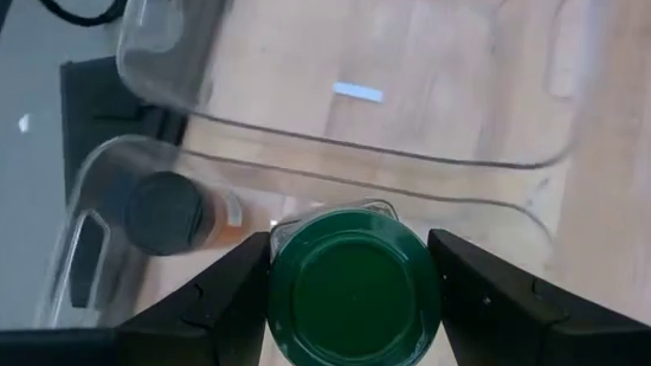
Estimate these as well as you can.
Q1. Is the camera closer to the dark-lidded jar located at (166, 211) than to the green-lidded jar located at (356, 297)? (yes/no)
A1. No

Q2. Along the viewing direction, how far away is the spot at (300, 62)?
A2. 12.4 inches

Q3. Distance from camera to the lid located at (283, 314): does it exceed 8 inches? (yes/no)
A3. No

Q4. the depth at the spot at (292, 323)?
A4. 3.6 inches

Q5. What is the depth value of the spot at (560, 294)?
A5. 2.7 inches

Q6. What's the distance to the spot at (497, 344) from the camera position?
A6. 2.9 inches

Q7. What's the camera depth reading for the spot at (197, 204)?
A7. 7.7 inches

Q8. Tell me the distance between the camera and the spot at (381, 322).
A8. 3.6 inches

